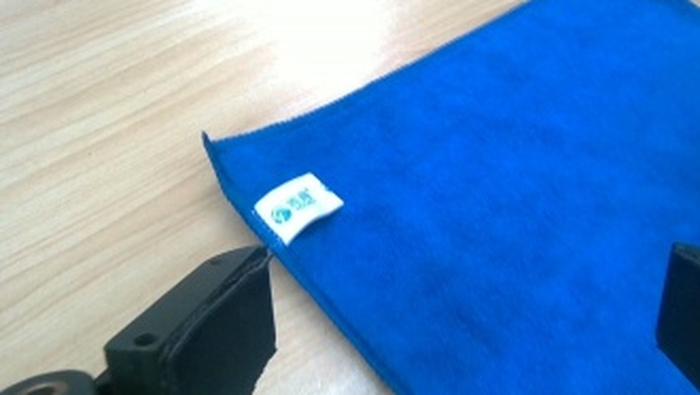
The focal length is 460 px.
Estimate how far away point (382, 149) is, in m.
0.215
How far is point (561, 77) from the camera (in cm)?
24.8
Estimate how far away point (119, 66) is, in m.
0.232
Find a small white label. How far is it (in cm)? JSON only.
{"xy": [298, 207], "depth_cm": 18.6}
